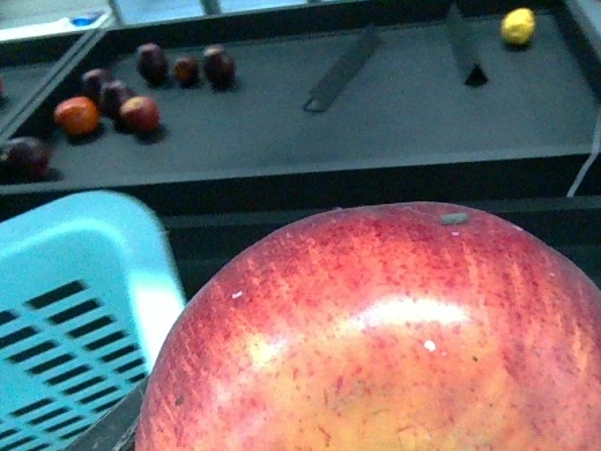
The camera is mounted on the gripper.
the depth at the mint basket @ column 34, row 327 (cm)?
about 25.7 centimetres
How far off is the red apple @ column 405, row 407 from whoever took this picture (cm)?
about 5.3 centimetres
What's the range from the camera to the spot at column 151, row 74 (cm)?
about 135.2 centimetres
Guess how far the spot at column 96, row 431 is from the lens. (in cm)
about 7.7 centimetres
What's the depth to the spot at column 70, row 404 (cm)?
about 31.0 centimetres
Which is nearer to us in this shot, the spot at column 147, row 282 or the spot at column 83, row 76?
the spot at column 147, row 282
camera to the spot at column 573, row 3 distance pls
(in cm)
about 119.1 centimetres
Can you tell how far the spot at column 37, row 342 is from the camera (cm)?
about 26.2 centimetres
